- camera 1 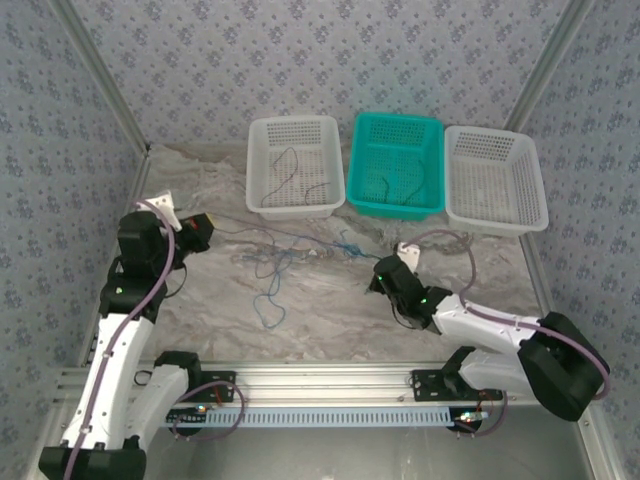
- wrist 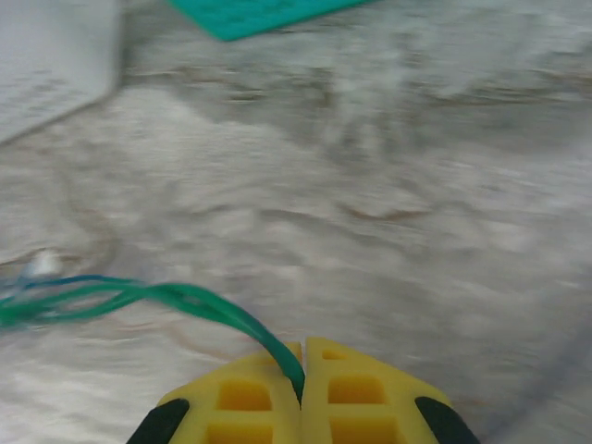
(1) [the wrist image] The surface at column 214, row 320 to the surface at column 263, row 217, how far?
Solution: I get 0.055 m.
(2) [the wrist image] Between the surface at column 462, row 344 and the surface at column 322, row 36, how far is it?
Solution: Estimated: 0.180 m.
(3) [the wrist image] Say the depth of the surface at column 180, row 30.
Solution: The surface at column 180, row 30 sits about 0.258 m away.
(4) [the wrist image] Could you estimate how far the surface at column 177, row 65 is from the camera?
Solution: Its depth is about 0.246 m.
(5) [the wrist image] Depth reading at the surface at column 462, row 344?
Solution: Estimated at 0.135 m.
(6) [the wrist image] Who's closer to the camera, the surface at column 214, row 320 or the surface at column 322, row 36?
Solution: The surface at column 214, row 320.
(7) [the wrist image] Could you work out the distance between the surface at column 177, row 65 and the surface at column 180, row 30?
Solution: My estimate is 0.033 m.
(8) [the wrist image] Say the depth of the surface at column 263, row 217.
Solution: The camera is 0.182 m from the surface at column 263, row 217.
